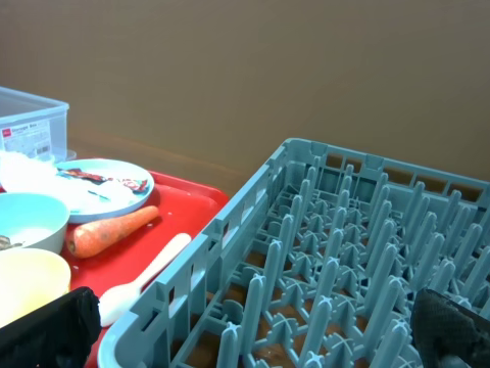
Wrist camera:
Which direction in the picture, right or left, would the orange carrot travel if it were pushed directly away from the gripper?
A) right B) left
B
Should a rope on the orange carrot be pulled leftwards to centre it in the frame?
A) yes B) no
B
